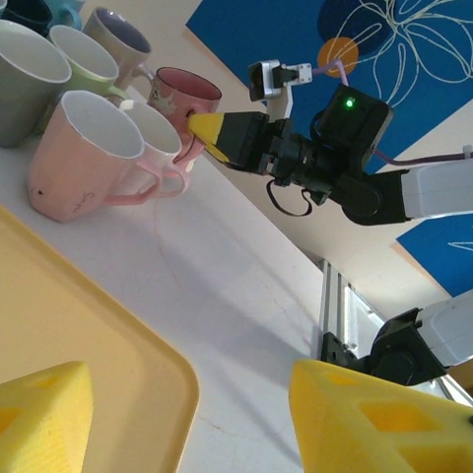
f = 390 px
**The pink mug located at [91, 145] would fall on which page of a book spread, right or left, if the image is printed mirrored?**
Right.

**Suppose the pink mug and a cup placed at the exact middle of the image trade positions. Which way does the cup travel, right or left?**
Left.

